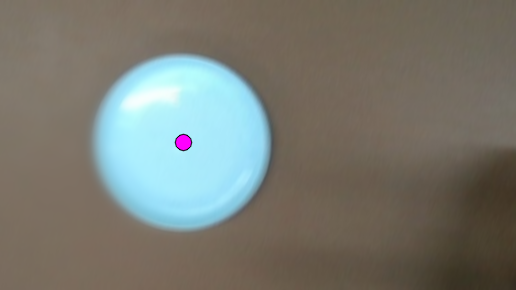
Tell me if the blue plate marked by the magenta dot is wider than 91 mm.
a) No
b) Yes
b
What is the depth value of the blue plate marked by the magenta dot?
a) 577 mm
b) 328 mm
a
